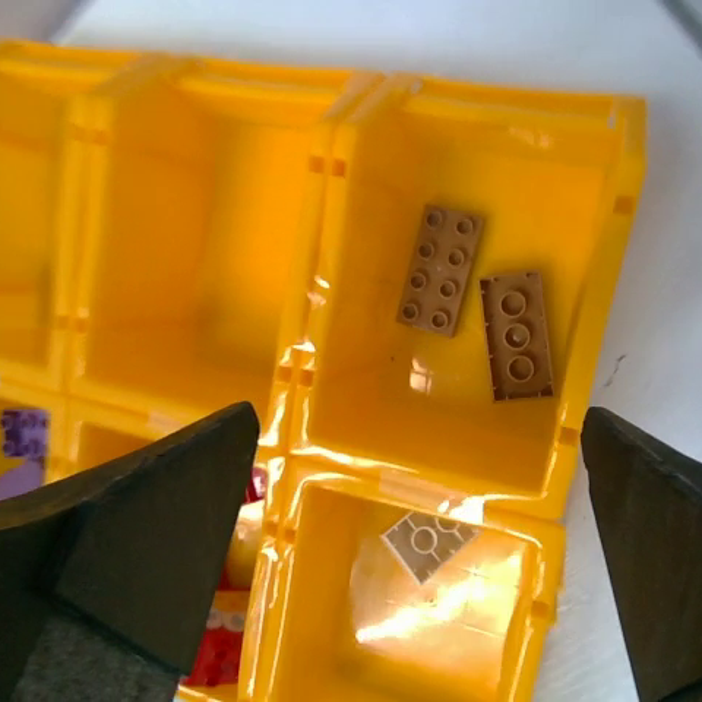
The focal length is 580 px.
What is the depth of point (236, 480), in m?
0.138
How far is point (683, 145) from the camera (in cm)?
27.2
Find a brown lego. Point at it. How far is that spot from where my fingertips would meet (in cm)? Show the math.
Where the fingertips would meet: at (417, 419), depth ~ 14.9 cm
Brown lego: at (511, 299), depth ~ 28.7 cm
Ahead = object depth - fingertip depth = 28.7 - 14.9 = 13.8 cm
Right of the fingertips ~ 4.2 cm
Down from the fingertips ~ -4.3 cm
Total distance = sqrt(ahead**2 + right**2 + down**2) = sqrt(13.8**2 + 4.2**2 + (-4.3)**2) = 15.1 cm
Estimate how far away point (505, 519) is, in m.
0.225
